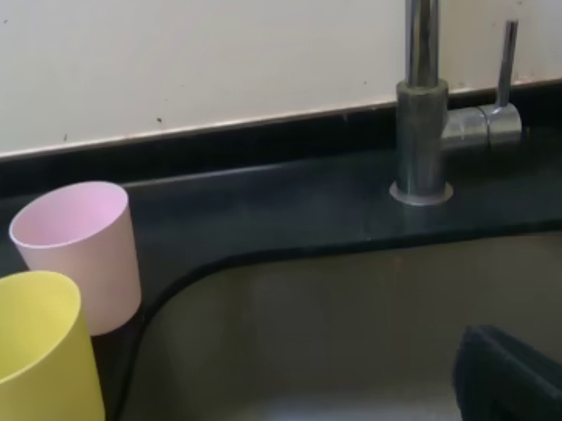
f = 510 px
Would a student be correct in claiming the camera is closer to the yellow cup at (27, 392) than to the faucet? yes
Which way should the gripper move sideways to bump into the yellow cup, right or left, from the camera's view? left
If the image is rotated 180 degrees, which side of the faucet does the yellow cup end up on: right or left? right
Should the photographer's focus distance for the faucet be set farther or nearer compared with that for the yellow cup? farther
To approach the faucet from its side facing toward the gripper, should you come in from the right or left, in the camera's view? left
